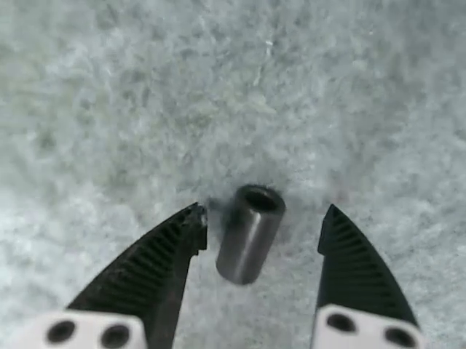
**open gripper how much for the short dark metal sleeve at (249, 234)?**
1.8 cm

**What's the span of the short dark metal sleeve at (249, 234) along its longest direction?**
3.8 cm

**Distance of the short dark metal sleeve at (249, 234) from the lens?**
11.2 cm

